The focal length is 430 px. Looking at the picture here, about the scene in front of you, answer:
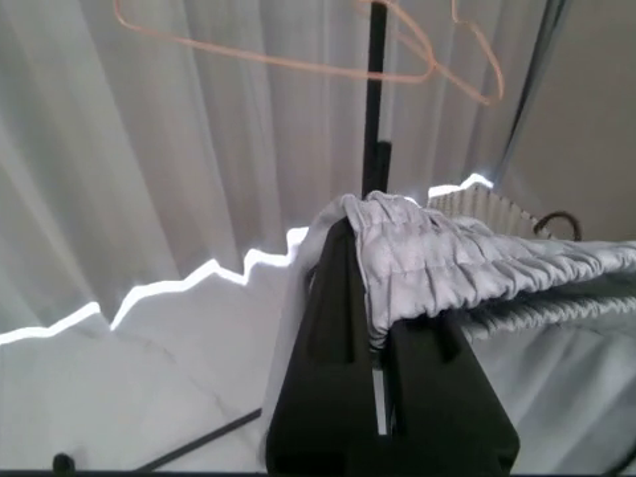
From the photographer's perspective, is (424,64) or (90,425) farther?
(424,64)

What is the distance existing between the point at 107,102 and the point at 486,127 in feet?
4.460

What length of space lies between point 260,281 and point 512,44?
1.233 meters

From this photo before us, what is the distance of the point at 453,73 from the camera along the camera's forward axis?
1.453 meters

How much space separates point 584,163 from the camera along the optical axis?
1340mm

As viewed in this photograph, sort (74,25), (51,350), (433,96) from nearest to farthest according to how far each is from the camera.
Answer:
(74,25) < (51,350) < (433,96)

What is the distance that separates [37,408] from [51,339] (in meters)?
0.223

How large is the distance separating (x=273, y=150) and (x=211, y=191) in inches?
8.69

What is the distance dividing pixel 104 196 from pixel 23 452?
0.663 meters

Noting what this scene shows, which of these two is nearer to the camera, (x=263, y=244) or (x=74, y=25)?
(x=74, y=25)

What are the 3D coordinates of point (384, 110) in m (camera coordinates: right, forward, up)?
(0.222, 1.400, 0.418)

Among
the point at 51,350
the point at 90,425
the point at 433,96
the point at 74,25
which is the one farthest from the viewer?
the point at 433,96

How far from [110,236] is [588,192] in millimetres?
1474

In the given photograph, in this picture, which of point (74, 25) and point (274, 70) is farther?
point (274, 70)

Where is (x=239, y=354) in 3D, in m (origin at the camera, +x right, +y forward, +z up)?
(-0.225, 1.254, -0.336)

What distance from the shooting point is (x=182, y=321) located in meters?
1.346

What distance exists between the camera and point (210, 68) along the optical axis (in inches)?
42.78

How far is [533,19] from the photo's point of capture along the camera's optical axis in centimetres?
150.7

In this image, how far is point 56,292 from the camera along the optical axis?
1272 mm

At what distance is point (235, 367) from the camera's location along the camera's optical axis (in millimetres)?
1221

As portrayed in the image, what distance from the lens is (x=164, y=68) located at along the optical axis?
104.3 cm

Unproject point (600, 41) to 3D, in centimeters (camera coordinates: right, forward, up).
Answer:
(82.0, 121.2, 57.0)

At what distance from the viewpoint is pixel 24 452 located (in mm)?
1059
